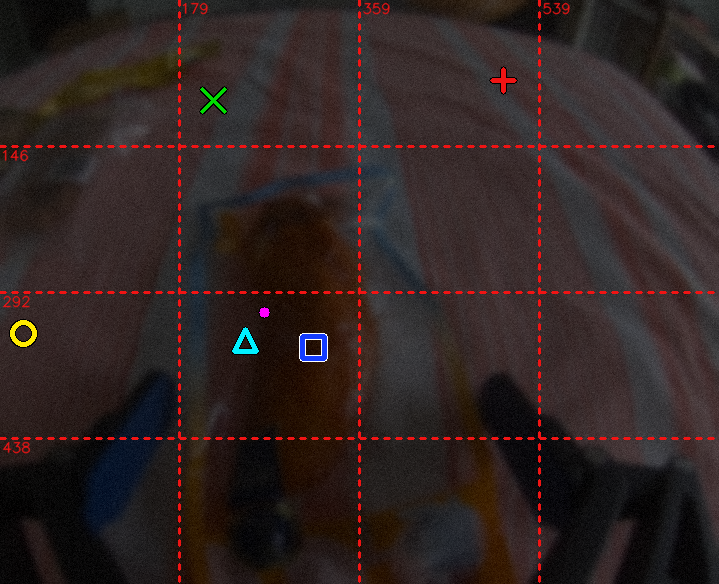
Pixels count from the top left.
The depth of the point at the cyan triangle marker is 121 millimetres.
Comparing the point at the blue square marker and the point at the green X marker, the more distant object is the point at the green X marker.
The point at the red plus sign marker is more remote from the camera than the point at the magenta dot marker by 143 millimetres.
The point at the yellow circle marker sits 110 millimetres from the camera.
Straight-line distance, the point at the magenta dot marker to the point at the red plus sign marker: 281 millimetres.
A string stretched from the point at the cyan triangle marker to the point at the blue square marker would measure 32 millimetres.
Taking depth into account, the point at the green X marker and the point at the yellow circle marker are 187 millimetres apart.
